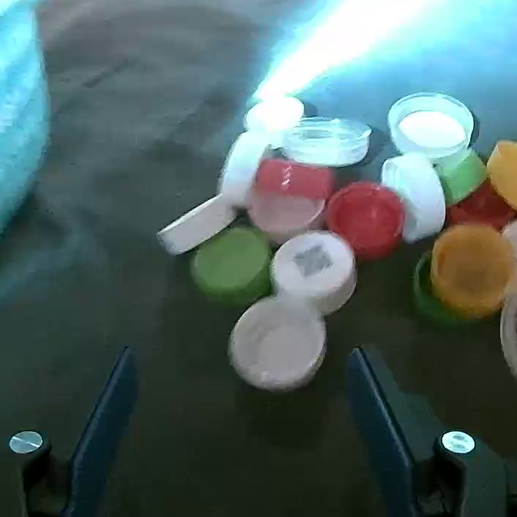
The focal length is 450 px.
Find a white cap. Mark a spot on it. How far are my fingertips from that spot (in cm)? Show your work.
Where the fingertips would meet: at (239, 363), depth ≈ 12.9 cm
White cap: at (211, 217), depth ≈ 17.8 cm
Forward = object depth - fingertip depth = 17.8 - 12.9 = 4.9 cm
Right of the fingertips ≈ -1.0 cm
Down from the fingertips ≈ -4.5 cm
Straight-line distance = √(forward² + right² + down²) = √(4.9² + (-1.0)² + (-4.5)²) = 6.7 cm
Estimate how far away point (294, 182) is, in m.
0.174
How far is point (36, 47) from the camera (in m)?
0.206
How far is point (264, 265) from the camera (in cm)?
16.1
